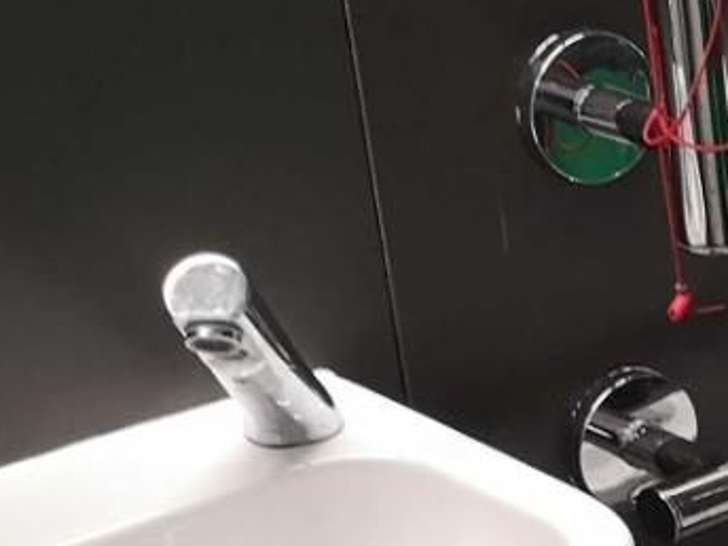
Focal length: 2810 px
grip width for the chrome faucet (metres): 0.04
width across the circular chrome wall flange near (570, 136) (metres): 0.08
lens-to-chrome faucet distance (metres): 1.50
